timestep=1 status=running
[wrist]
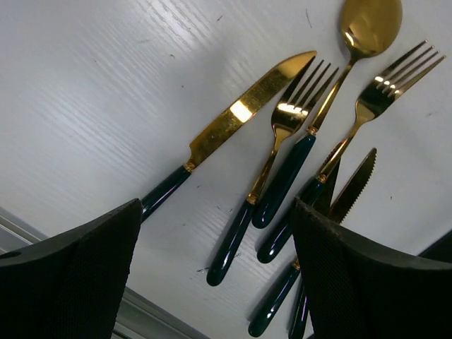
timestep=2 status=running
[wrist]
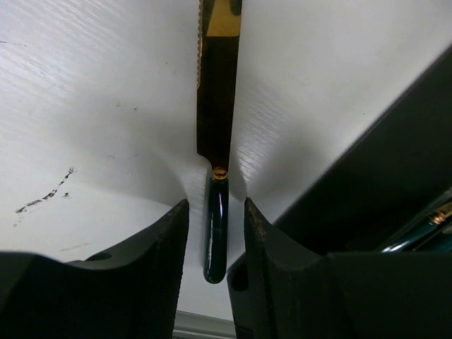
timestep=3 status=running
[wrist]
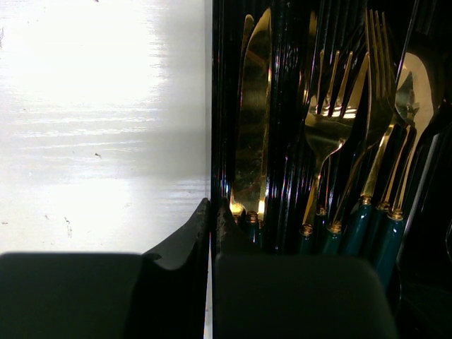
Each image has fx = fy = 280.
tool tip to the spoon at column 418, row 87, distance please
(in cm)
12.2 cm.
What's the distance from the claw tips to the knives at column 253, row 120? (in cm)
4.9 cm.
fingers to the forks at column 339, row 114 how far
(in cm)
8.1 cm.
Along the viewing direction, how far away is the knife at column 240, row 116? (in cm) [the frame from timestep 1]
19.1 cm.
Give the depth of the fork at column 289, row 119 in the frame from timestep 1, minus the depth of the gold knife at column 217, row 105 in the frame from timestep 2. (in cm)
7.6 cm.
